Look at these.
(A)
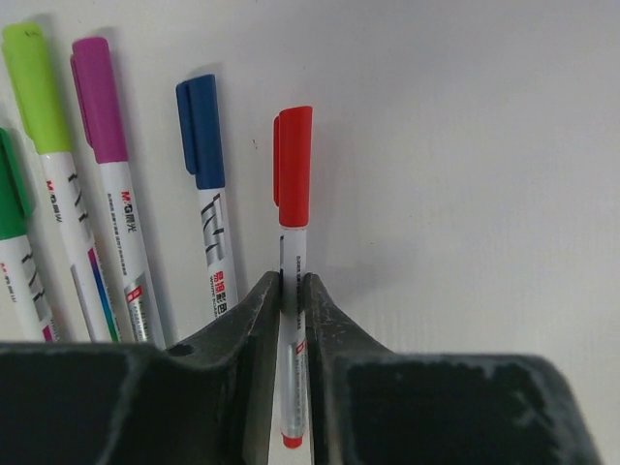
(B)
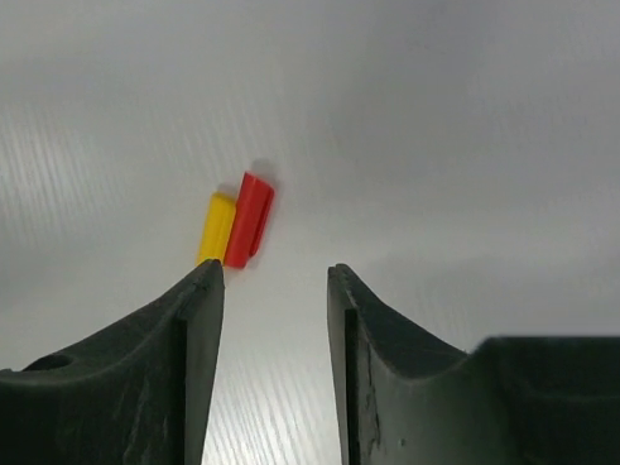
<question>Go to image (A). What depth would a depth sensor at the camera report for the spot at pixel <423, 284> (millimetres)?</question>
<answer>around 168 millimeters</answer>
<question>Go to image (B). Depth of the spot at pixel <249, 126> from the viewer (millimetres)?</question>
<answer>around 218 millimeters</answer>
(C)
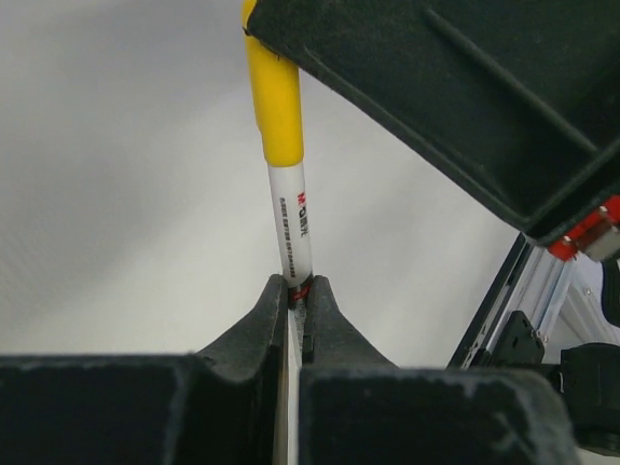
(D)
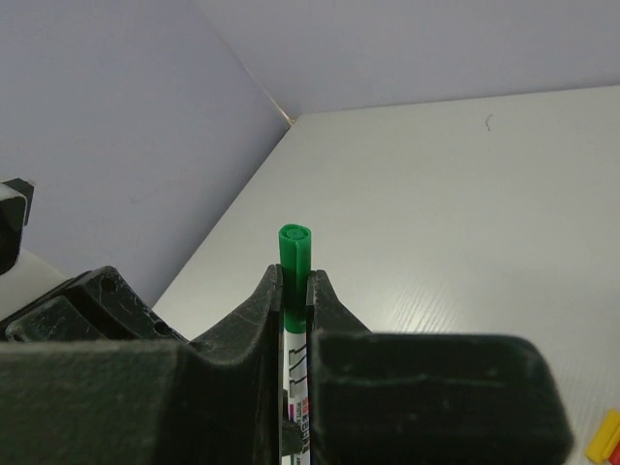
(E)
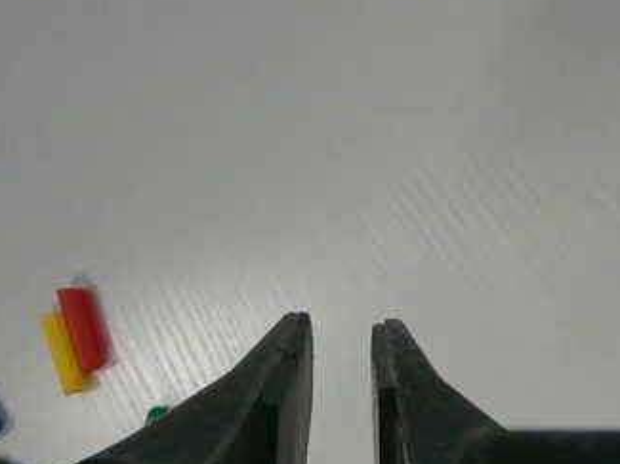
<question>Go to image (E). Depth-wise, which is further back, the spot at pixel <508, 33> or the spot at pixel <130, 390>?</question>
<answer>the spot at pixel <130, 390></answer>
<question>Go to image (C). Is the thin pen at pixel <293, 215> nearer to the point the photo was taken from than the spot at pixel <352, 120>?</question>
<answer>yep</answer>
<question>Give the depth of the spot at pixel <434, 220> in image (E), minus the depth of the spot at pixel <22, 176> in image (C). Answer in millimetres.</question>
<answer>57 millimeters</answer>
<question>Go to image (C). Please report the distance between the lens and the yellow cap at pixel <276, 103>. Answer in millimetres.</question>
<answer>around 102 millimeters</answer>
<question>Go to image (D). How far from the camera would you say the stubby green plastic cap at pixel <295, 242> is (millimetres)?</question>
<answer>around 140 millimeters</answer>
